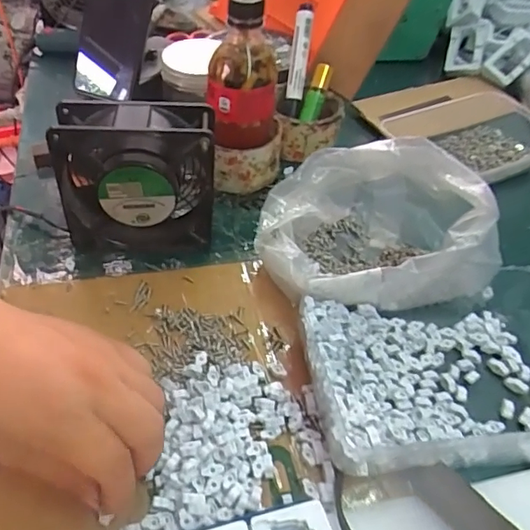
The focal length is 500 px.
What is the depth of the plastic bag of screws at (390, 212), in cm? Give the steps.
Endpoints: (254, 237), (499, 237)
True size ≈ 19.3 cm
Apparent size = 499 - 254 = 245 px
Distance from the camera = focal length * true size / apparent size = 500 * 19.3 / 245 = 39.4 cm
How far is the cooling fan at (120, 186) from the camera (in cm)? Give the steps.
Endpoints: (50, 165), (214, 165)
True size ≈ 13.3 cm
Apparent size = 214 - 50 = 164 px
Distance from the camera = focal length * true size / apparent size = 500 * 13.3 / 164 = 40.5 cm
